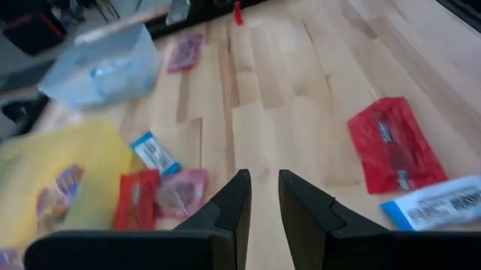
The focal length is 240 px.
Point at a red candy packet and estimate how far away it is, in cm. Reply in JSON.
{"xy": [401, 165], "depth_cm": 21.9}
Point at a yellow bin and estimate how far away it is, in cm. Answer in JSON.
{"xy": [86, 145], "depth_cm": 34.4}
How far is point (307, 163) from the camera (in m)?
0.257
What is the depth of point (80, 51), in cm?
49.1
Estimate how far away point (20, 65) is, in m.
3.256
